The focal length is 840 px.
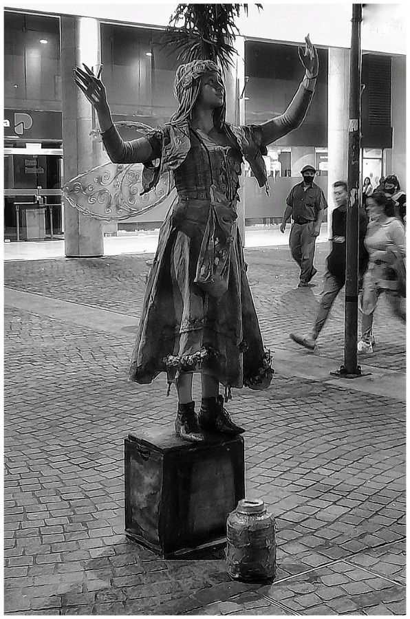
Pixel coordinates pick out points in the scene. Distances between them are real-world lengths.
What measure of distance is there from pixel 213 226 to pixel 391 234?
215 inches

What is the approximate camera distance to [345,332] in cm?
892

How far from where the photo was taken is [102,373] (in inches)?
357

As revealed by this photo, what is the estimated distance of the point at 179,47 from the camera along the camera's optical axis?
618cm

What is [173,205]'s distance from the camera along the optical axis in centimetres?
458

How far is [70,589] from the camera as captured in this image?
13.6ft

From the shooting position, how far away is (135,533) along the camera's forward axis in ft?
15.4

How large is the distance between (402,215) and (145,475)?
9.23 m

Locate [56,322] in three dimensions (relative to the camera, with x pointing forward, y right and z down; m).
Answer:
(12.23, -2.16, 0.20)

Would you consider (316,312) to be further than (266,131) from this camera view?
Yes

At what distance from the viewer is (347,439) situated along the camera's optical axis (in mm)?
6652

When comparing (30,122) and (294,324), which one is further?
(30,122)

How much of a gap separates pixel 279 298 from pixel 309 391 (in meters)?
6.47

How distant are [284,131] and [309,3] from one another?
15.0 metres

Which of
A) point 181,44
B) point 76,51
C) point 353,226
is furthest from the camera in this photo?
point 76,51

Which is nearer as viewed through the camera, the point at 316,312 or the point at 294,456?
the point at 294,456

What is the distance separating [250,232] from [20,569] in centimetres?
2849

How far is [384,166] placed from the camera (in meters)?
35.4

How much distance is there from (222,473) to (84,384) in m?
4.20

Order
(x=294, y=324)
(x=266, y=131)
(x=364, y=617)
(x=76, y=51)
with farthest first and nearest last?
(x=76, y=51) > (x=294, y=324) > (x=266, y=131) > (x=364, y=617)

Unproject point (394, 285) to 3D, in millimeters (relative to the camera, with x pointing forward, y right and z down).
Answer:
(9672, 2182, -281)

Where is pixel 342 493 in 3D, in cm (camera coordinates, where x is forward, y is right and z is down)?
(550, 90, 120)

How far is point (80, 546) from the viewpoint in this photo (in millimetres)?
4707
